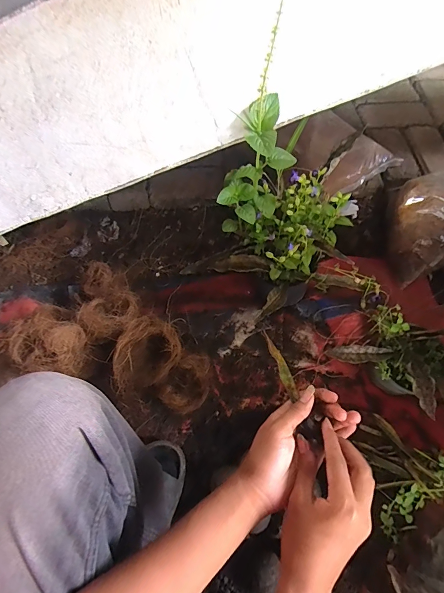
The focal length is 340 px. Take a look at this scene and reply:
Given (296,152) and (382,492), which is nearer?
(382,492)

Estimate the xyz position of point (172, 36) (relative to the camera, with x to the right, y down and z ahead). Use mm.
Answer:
(-69, -367, 479)

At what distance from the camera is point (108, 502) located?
0.310m

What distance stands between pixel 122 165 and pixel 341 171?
1.835ft

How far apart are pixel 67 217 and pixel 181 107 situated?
498 millimetres

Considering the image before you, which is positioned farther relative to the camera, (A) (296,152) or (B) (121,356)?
(A) (296,152)

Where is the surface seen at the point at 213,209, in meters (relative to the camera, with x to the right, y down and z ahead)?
(-0.024, -0.240, 0.937)

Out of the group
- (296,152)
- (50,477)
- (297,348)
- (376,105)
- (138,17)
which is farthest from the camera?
(376,105)

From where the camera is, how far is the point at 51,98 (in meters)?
0.514

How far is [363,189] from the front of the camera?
913mm

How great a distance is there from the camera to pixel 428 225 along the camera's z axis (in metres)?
0.761

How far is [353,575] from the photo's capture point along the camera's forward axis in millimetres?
547

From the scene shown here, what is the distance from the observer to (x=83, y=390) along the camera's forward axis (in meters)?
0.326

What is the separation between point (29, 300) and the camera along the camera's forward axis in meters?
0.786

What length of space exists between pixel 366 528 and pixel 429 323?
0.557m

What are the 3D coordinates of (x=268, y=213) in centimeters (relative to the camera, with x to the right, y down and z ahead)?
(8.6, -15.3, 62.6)

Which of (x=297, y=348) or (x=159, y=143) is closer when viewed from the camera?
(x=159, y=143)

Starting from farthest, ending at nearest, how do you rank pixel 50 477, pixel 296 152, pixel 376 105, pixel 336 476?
pixel 376 105, pixel 296 152, pixel 336 476, pixel 50 477

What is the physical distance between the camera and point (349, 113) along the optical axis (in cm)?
104.9

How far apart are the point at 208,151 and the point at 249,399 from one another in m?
0.471

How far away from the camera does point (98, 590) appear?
0.964 feet

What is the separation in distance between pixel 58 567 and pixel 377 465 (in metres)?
0.554

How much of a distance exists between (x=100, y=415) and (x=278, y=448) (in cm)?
17.8
